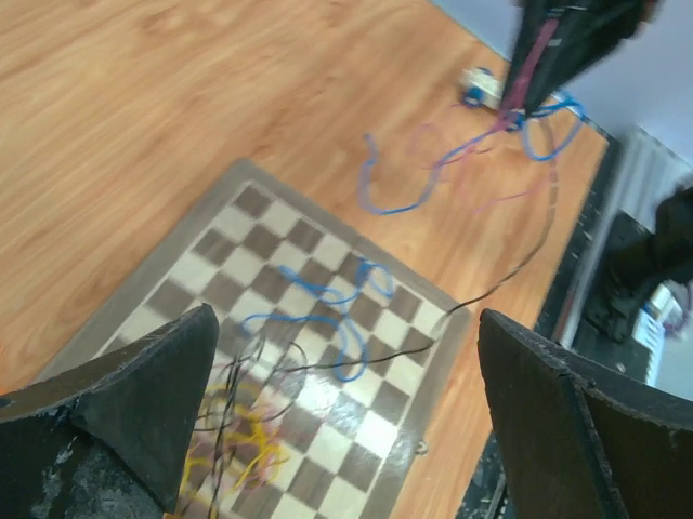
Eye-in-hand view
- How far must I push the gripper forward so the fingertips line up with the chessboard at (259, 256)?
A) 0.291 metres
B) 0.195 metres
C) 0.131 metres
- B
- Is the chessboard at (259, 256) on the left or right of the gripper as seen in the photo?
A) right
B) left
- B
